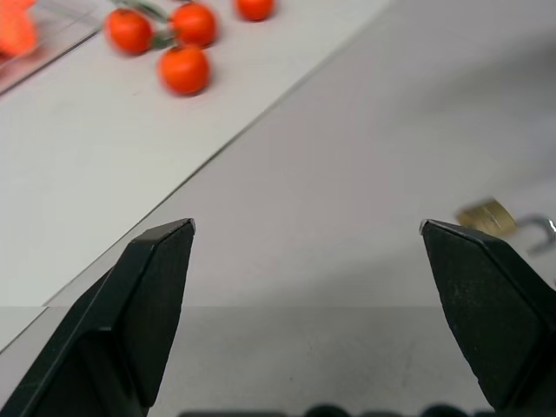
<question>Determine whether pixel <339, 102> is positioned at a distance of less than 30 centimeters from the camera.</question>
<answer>yes</answer>
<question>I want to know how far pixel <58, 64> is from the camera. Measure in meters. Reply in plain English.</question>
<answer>Along the camera's viewing axis, pixel <58, 64> is 0.308 meters out.</answer>
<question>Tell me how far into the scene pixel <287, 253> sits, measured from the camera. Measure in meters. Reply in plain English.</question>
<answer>Relative to the camera, pixel <287, 253> sits at a depth of 0.193 meters.</answer>
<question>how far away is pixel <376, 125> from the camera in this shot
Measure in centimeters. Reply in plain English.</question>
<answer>The camera sees pixel <376, 125> at a depth of 24.4 centimeters.</answer>
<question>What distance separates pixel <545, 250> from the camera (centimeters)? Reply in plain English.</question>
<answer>The range from the camera to pixel <545, 250> is 18.0 centimeters.</answer>
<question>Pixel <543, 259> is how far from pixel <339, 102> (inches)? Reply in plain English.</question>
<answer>A string stretched from pixel <339, 102> to pixel <543, 259> would measure 6.5 inches.</answer>
